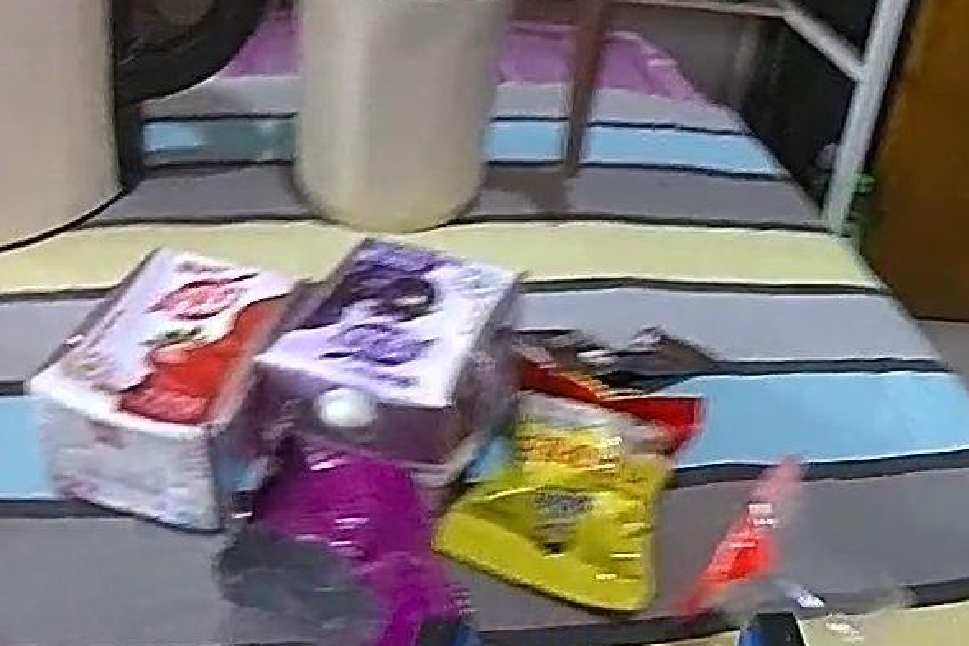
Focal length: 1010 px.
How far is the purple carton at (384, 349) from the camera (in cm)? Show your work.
Real span ≈ 6.3 cm
Opposite edges: (285, 309), (507, 400)
Apparent span = √((507 − 285)² + (400 − 309)²) = 240 px
Depth = focal length × real span ÷ apparent span = 1010 × 6.3 ÷ 240 = 26.5 cm
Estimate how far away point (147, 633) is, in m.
0.21
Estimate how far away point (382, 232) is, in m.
0.38
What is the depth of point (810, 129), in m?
1.31
